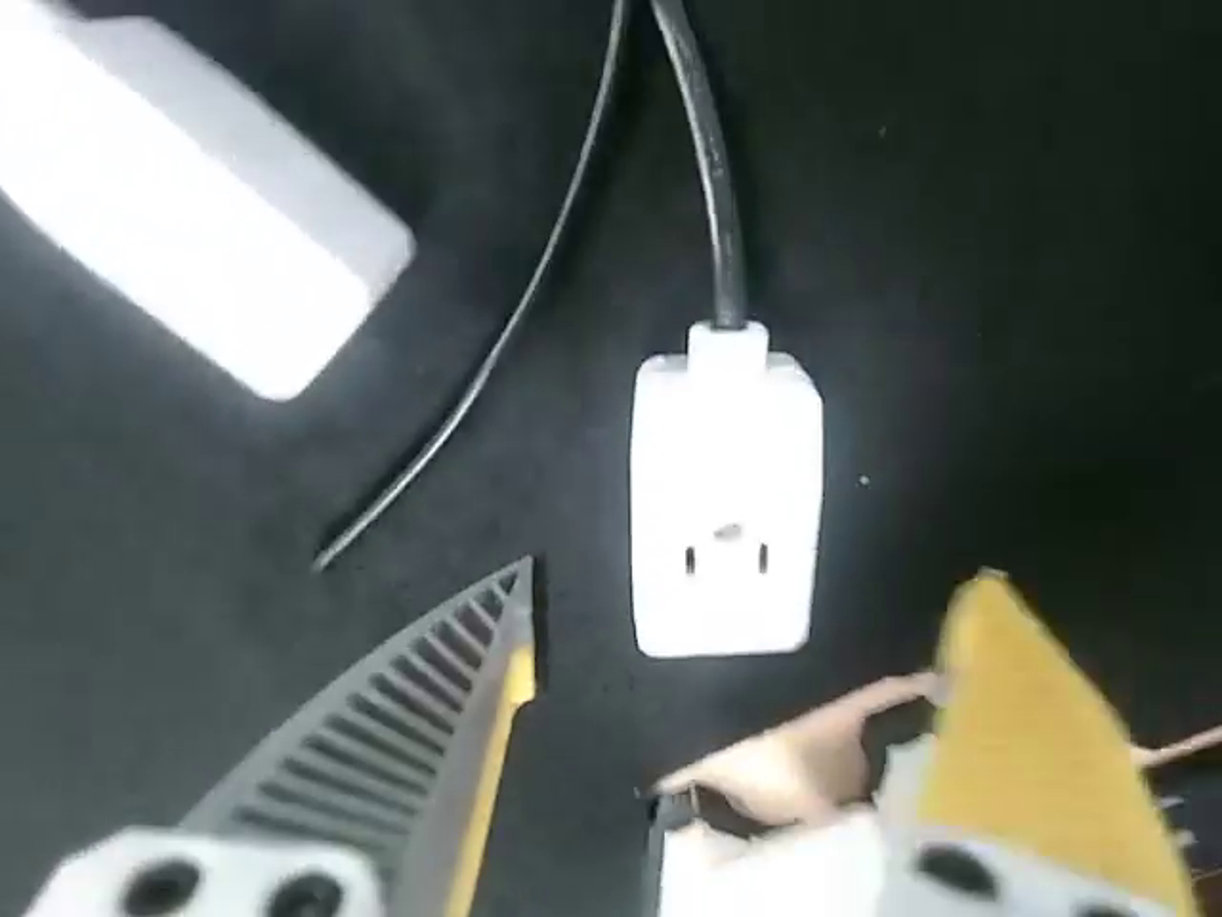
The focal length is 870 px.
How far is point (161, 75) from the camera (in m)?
0.110
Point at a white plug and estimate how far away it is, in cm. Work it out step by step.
Location: (728, 415)
Endpoints: (631, 490), (821, 490)
Apparent size = 821 − 631 = 190 px
Real size ≈ 3.0 cm
Distance = focal length × real size ÷ apparent size = 870 × 3.0 ÷ 190 = 13.7 cm
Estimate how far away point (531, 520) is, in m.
0.159
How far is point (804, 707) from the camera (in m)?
0.184
